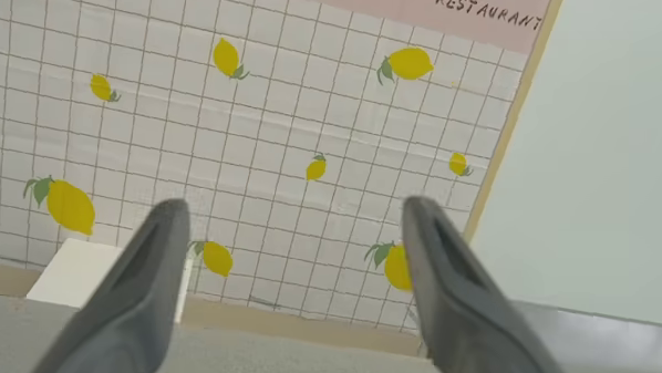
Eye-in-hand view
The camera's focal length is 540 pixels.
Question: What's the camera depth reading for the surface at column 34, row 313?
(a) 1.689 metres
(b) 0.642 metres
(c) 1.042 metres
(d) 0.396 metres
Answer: d

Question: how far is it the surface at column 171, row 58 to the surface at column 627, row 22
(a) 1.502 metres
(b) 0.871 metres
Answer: b

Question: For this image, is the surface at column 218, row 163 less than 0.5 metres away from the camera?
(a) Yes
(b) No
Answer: b

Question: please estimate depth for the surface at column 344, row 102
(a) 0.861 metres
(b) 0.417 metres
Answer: a

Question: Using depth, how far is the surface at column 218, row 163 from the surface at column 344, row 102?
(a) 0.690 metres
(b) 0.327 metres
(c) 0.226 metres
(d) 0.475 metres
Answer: c

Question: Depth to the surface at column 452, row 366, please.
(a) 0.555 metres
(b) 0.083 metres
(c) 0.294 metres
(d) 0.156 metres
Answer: b

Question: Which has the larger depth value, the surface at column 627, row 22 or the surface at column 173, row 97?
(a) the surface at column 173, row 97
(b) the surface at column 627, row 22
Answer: b

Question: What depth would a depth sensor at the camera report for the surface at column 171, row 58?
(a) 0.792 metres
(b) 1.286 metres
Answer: a

